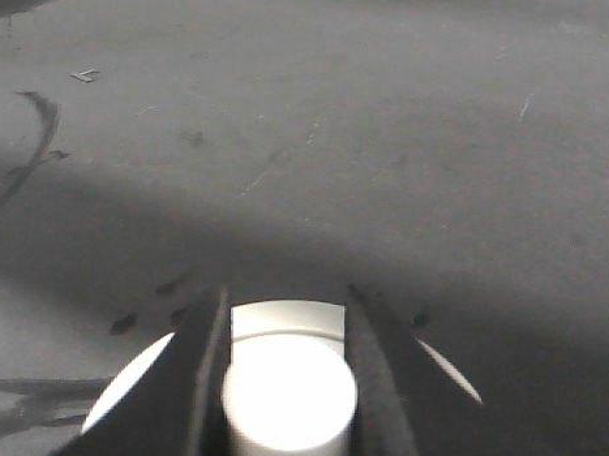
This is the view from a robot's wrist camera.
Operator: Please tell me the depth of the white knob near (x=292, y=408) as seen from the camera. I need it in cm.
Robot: 10.0
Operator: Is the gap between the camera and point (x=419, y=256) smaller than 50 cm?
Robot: yep
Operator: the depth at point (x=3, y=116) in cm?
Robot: 40.2
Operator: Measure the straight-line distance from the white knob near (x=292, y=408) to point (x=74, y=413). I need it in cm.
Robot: 15.4
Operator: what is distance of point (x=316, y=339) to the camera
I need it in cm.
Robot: 18.3
